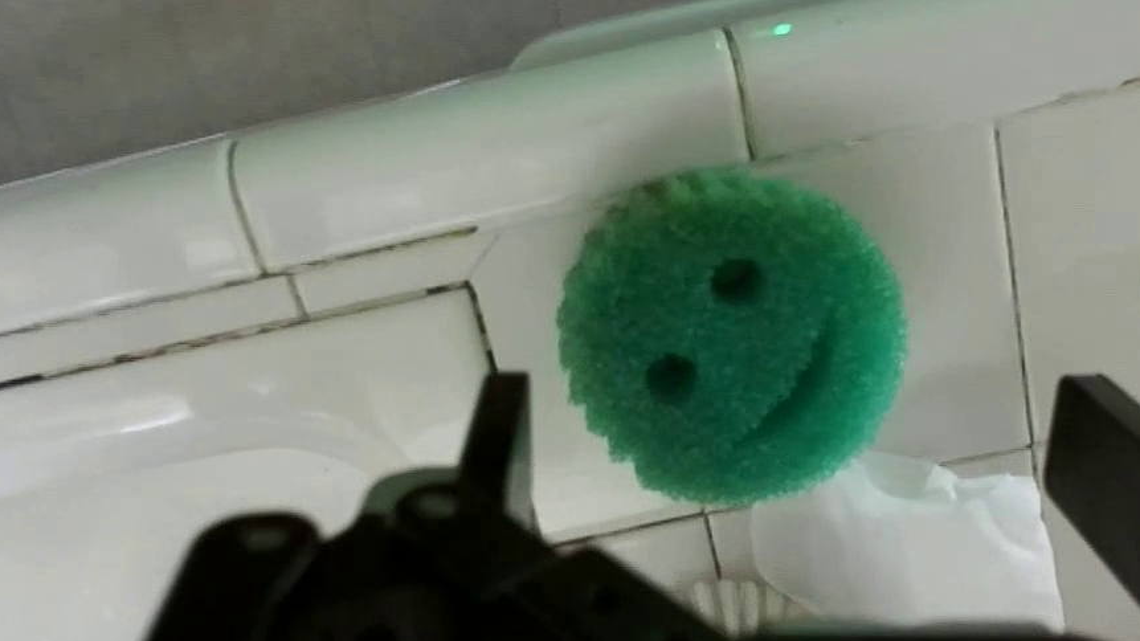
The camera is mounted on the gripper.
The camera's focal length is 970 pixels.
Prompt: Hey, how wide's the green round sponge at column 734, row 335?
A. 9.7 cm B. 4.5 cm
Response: A

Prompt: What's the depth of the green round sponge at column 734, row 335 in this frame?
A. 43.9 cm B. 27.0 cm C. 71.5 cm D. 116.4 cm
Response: B

